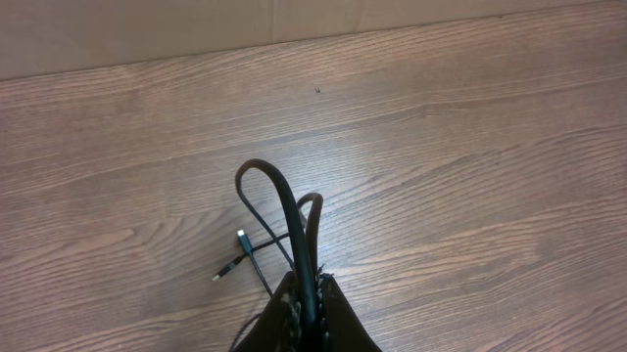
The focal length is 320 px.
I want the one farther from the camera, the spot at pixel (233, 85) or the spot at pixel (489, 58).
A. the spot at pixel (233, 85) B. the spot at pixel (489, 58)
B

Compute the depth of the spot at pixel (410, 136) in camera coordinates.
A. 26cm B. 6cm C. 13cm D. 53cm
D

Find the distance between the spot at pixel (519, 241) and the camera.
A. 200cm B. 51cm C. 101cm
B

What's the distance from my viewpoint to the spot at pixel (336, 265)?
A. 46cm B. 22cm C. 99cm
A

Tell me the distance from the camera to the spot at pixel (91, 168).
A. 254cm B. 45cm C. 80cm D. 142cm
B

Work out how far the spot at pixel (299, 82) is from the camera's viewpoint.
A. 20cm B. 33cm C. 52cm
C

